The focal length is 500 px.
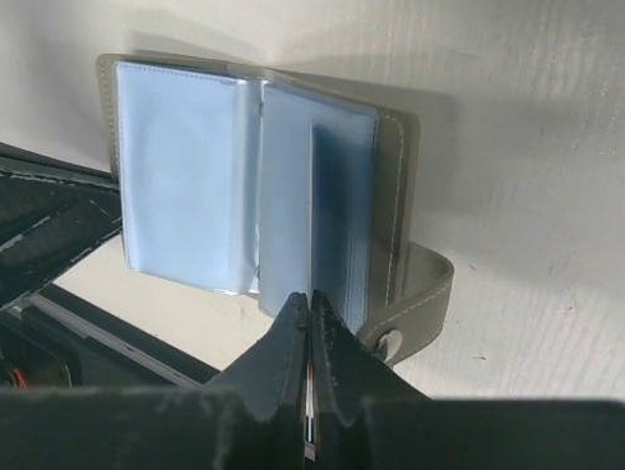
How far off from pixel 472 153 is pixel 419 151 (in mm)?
18

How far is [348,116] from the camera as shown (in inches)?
6.19

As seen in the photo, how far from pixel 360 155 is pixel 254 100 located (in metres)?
0.045

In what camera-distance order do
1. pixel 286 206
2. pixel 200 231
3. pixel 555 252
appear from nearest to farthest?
pixel 555 252 → pixel 286 206 → pixel 200 231

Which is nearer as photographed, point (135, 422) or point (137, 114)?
point (135, 422)

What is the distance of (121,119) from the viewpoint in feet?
0.657

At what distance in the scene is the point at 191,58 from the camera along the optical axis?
0.704 ft

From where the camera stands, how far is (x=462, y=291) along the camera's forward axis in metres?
0.178

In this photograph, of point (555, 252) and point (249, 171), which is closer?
point (555, 252)

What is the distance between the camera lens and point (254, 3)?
0.191 metres

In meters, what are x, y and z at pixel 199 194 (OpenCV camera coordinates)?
(-0.045, -0.016, 0.196)

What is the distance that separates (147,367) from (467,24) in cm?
25.6

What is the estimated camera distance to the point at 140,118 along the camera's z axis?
0.645ft

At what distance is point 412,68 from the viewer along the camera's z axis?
0.163m

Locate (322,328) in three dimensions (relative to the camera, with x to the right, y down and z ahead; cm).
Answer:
(0.2, 2.1, 10.8)

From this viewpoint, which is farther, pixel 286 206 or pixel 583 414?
pixel 286 206

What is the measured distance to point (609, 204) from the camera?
145 millimetres

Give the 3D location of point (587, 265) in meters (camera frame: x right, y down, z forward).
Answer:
(0.087, 0.010, 0.154)

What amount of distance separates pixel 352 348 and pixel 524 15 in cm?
11.1

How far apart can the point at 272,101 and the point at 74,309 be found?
23.4 centimetres

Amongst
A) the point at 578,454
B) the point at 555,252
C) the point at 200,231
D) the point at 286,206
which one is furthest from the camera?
the point at 200,231

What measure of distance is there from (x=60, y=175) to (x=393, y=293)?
0.495ft

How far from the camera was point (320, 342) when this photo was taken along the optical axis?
10.0 centimetres
